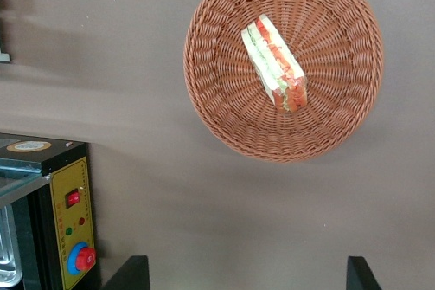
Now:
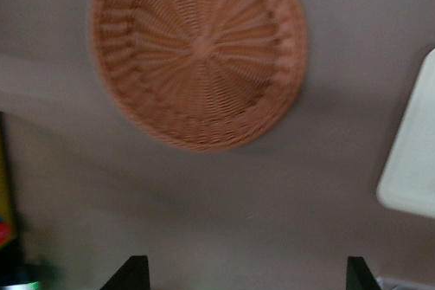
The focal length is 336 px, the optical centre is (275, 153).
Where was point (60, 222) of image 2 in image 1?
[138, 245]
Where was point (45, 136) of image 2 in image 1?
[128, 162]
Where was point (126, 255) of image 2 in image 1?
[202, 274]
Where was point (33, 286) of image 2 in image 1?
out of view
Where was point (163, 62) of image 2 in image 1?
[245, 83]
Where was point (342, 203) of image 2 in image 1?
[415, 203]
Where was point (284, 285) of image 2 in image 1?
out of view
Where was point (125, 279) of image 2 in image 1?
on the gripper
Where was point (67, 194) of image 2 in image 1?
[146, 217]
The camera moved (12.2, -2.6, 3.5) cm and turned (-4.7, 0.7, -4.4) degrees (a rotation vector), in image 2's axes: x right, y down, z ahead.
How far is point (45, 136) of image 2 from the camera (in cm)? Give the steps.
In image 1: (128, 162)
Lens distortion: small
Without the rotation = (128, 162) rotated by (4.7, -0.7, 4.4) degrees = (124, 123)
Parallax in x = 124 - 45 = 79 px
Pixels from centre = 124 - 275 = -151 px
Depth = (focal length * move right - pixels from centre * move ahead) / parallax = (336 * 12.2 - (-151) * 3.5) / 79 = (4099.2 - (-528.5)) / 79 = 4627.7 / 79 = 58.6 cm
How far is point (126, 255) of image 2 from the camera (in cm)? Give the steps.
In image 1: (202, 274)
Lens distortion: small
Without the rotation = (202, 274) rotated by (4.7, -0.7, 4.4) degrees = (192, 238)
Parallax in x = 192 - 126 = 66 px
Pixels from centre = 192 - 275 = -83 px
Depth = (focal length * move right - pixels from centre * move ahead) / parallax = (336 * 12.2 - (-83) * 3.5) / 66 = (4099.2 - (-290.5)) / 66 = 4389.7 / 66 = 66.5 cm
